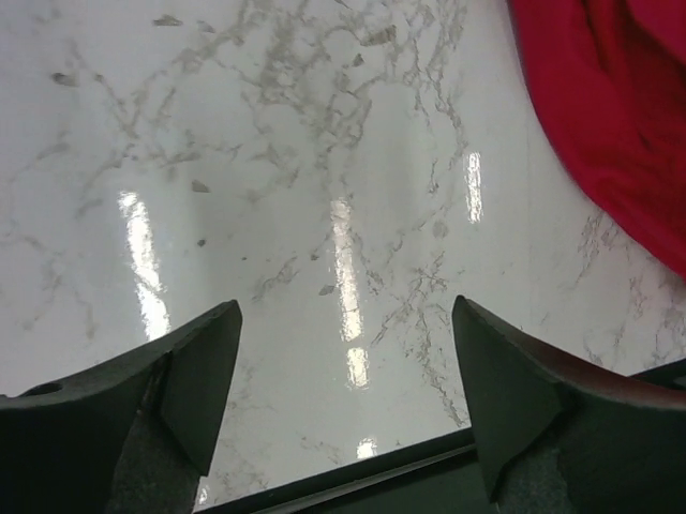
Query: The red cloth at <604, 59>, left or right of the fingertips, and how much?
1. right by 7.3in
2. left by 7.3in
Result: 1.
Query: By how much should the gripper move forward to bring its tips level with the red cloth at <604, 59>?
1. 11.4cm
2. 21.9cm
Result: 2.
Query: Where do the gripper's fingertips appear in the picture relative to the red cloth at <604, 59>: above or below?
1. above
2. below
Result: 2.
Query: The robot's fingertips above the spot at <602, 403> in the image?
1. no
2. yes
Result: 2.
